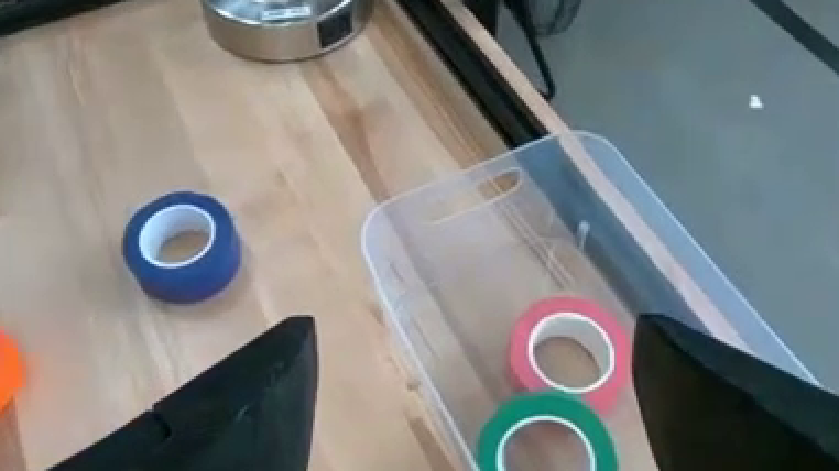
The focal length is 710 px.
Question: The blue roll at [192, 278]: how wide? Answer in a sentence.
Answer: The estimated width of the blue roll at [192, 278] is 2.3 inches.

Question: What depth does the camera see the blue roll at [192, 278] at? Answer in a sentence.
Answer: The distance between the lens and the blue roll at [192, 278] is 15.3 inches.

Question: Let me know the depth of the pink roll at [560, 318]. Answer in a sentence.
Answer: The distance from the camera to the pink roll at [560, 318] is 14.3 inches.

